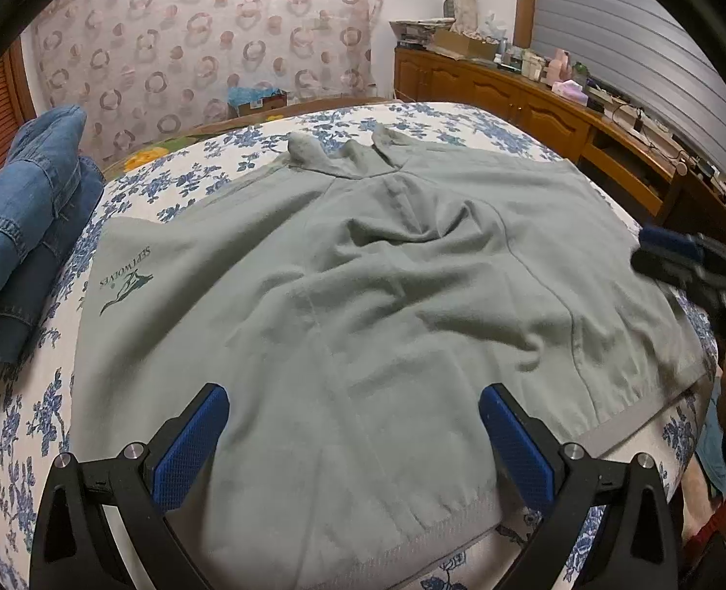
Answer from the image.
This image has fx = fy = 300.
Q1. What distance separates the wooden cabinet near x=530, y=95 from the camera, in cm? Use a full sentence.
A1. From the viewpoint of this photo, the wooden cabinet near x=530, y=95 is 95.4 centimeters away.

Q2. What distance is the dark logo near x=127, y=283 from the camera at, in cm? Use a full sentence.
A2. The photo places the dark logo near x=127, y=283 at a depth of 13.6 centimeters.

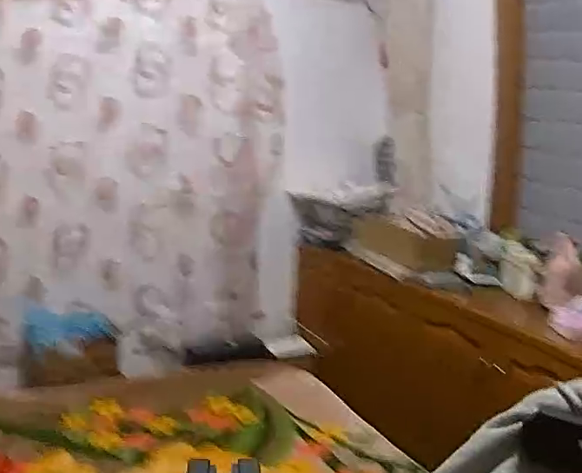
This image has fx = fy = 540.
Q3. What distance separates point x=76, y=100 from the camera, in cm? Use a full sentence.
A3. From the viewpoint of this photo, point x=76, y=100 is 176.1 centimeters away.

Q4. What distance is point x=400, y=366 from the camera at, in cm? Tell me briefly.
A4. The photo places point x=400, y=366 at a depth of 176.6 centimeters.

